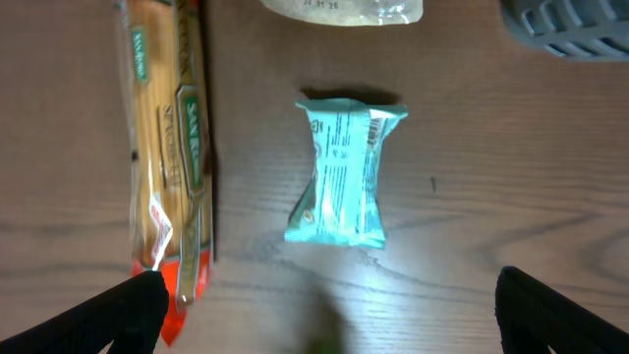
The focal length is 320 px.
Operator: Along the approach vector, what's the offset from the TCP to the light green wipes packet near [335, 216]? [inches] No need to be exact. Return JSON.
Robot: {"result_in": 6}
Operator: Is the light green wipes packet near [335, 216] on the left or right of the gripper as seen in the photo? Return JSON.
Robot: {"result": "right"}
